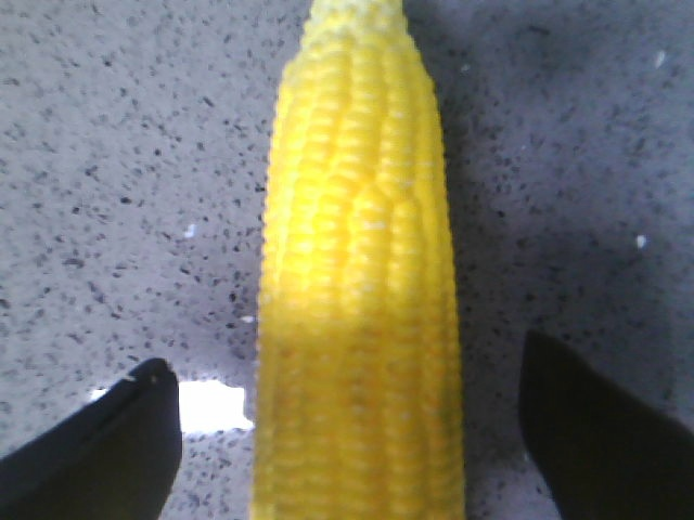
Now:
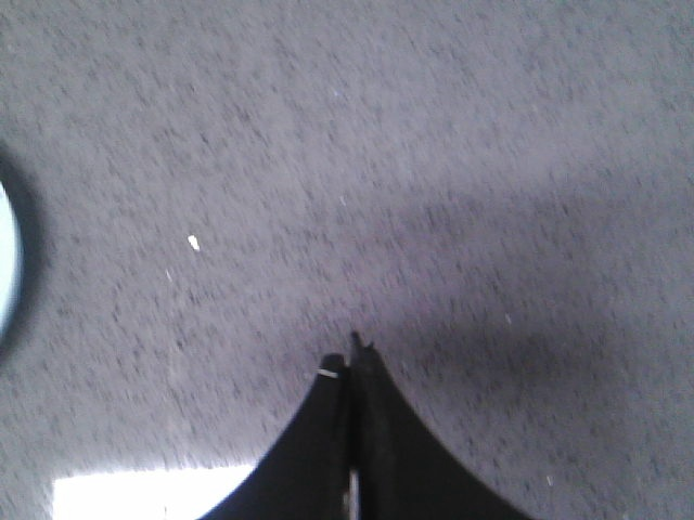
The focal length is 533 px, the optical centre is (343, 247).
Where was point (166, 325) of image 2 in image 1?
out of view
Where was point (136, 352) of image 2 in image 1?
out of view
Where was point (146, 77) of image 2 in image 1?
out of view
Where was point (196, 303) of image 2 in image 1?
out of view
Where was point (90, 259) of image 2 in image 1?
out of view
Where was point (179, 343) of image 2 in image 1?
out of view
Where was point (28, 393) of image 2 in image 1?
out of view
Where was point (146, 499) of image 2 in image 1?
out of view
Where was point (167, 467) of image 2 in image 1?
out of view
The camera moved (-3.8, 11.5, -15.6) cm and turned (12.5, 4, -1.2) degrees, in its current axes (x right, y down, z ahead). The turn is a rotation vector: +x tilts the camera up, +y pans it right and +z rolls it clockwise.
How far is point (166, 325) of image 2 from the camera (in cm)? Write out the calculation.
In image 1: out of view, so can't triangulate
Depth ~ 28.0 cm
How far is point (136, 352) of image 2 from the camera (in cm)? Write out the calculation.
In image 1: out of view, so can't triangulate
Depth ~ 27.6 cm
